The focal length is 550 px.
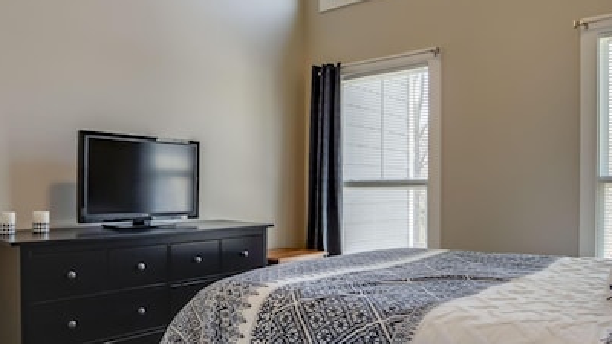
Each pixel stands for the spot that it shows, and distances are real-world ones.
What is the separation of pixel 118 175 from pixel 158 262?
53 cm

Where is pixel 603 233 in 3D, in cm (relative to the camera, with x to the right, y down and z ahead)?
(166, 34, 317)

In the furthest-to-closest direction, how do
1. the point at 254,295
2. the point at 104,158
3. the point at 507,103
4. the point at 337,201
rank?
the point at 337,201 > the point at 507,103 > the point at 104,158 > the point at 254,295

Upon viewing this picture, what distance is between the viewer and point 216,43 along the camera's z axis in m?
3.84

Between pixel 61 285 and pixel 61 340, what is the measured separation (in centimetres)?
25

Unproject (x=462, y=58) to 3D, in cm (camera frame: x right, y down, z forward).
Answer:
(103, -75, 368)

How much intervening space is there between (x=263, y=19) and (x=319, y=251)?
1842 millimetres

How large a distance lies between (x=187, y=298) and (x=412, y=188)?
73.1 inches

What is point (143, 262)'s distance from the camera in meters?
2.76

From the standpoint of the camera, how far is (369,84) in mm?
4262

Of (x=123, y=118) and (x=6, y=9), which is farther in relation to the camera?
(x=123, y=118)

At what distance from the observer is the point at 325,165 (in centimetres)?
425

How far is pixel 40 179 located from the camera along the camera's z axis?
2890 mm

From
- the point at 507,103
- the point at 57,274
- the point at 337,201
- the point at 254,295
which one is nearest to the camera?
the point at 254,295

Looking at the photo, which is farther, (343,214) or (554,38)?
(343,214)

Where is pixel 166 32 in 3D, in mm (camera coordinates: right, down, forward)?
(-911, -904, 3504)

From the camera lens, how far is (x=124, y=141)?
2962mm

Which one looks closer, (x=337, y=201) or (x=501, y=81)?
(x=501, y=81)

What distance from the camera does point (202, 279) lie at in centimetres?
304

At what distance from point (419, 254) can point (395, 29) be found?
2.05 metres

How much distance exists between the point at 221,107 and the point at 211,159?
0.38 meters

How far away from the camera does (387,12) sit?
4048 mm

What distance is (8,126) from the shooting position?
9.06ft
